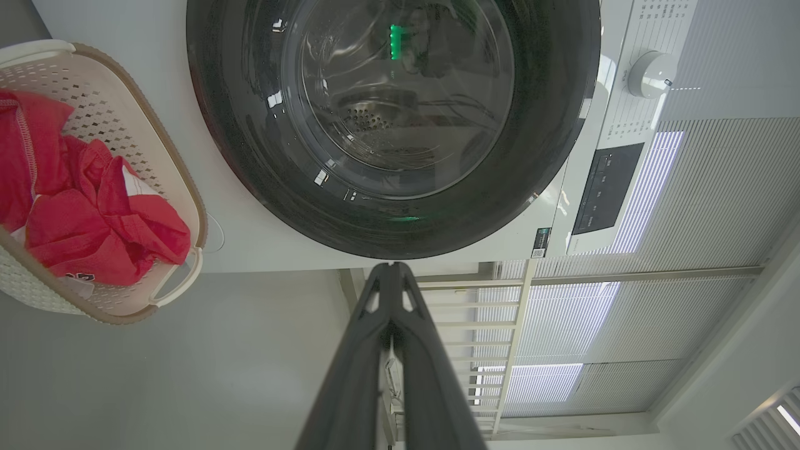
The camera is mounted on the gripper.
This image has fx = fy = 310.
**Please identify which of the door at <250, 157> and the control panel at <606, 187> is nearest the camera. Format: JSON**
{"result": "door"}

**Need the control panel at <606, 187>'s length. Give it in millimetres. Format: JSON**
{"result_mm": 151}

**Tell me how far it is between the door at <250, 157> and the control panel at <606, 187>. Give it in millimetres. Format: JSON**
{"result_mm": 546}

